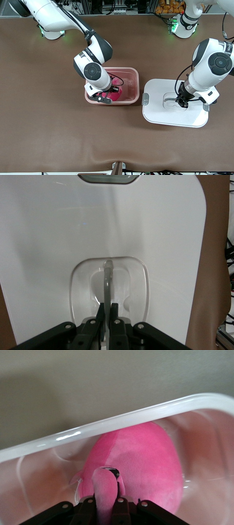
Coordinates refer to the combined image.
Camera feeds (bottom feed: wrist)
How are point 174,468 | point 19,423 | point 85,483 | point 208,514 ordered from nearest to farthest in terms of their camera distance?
1. point 85,483
2. point 174,468
3. point 208,514
4. point 19,423

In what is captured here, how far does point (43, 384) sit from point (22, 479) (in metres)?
0.176

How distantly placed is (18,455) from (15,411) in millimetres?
179

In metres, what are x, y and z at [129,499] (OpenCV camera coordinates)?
(0.011, 0.054, 0.125)

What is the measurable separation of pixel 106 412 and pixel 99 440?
0.296ft

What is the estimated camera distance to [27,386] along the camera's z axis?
0.888 feet

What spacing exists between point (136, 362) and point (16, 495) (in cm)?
29.1

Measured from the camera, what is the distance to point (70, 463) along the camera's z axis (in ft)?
0.978

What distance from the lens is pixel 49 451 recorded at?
0.933 ft

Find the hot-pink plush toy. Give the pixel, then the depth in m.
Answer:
[146, 466], 0.175 m

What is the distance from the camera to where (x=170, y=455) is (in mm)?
198

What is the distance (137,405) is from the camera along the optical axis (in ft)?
0.874

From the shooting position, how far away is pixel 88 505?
110 mm

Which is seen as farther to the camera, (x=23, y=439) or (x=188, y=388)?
(x=23, y=439)

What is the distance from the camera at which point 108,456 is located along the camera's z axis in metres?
0.172

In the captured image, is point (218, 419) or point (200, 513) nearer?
point (218, 419)

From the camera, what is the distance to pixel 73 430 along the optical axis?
0.472ft

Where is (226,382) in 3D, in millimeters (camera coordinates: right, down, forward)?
(189, -97, 244)
